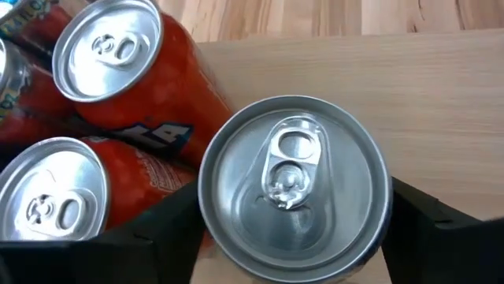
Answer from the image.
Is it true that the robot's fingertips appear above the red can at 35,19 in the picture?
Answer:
No
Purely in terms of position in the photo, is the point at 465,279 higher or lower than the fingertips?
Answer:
Lower
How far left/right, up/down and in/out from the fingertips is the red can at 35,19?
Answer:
Left 11.3 cm, up 7.0 cm, forward 3.5 cm
